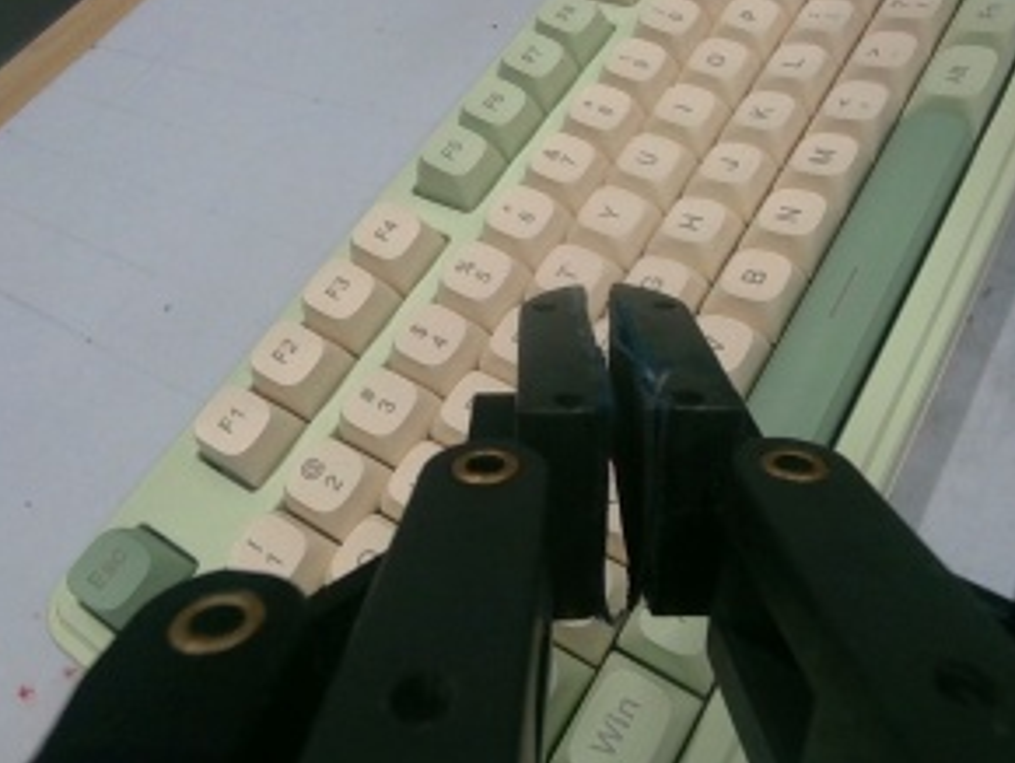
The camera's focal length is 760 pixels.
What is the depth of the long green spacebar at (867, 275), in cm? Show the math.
True size ≈ 1.6 cm
Edge pixels: (828, 256), (900, 292)
Apparent size = √((900 - 828)² + (292 - 256)²) = 80 px
Distance from the camera = focal length × true size / apparent size = 760 × 1.6 / 80 = 15.2 cm
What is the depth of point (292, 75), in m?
0.301
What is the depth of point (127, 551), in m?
0.152
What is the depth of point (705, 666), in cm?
12.7
